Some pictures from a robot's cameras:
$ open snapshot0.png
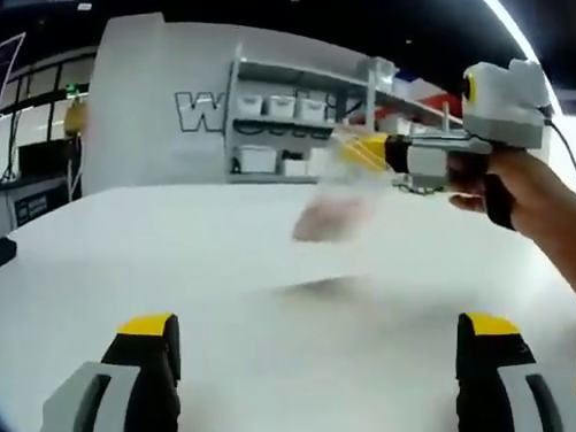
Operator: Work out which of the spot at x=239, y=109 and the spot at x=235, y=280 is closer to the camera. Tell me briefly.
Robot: The spot at x=235, y=280, I think.
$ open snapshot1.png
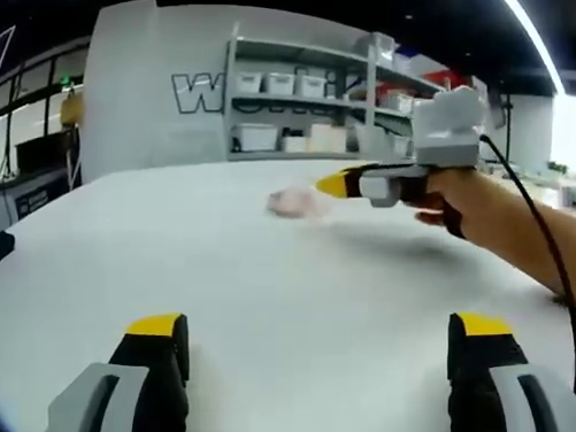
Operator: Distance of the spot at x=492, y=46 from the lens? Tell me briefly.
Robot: The depth is 2154 mm.
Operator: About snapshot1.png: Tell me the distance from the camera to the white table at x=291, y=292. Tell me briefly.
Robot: It's 182 mm away.
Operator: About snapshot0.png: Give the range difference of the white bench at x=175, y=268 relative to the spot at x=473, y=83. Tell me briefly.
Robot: by 136 mm
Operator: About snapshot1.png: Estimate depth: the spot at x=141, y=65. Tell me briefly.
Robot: It's roughly 1910 mm from the lens.
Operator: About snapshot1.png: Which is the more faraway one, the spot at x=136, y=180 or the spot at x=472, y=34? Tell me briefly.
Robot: The spot at x=472, y=34, by depth.
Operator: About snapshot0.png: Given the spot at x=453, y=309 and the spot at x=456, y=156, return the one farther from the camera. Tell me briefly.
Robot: The spot at x=453, y=309 is the more distant one.
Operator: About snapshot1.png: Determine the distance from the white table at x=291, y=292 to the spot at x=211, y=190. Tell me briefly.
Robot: About 398 mm, straight-line.
